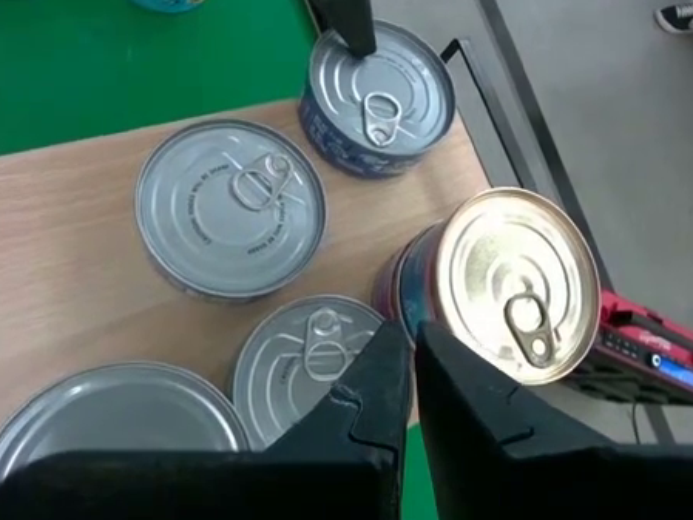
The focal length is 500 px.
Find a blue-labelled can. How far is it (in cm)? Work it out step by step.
Position in the image: (377, 104)
Endpoints: (361, 176), (396, 26)
Apparent span = sqrt((396 - 361)^2 + (176 - 26)^2) = 154 px
Actual span ≈ 8.7 cm
Depth = focal length * actual span / apparent span = 500 * 8.7 / 154 = 28.2 cm
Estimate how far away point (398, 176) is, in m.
0.303
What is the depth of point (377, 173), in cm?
29.0
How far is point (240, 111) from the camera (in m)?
0.277
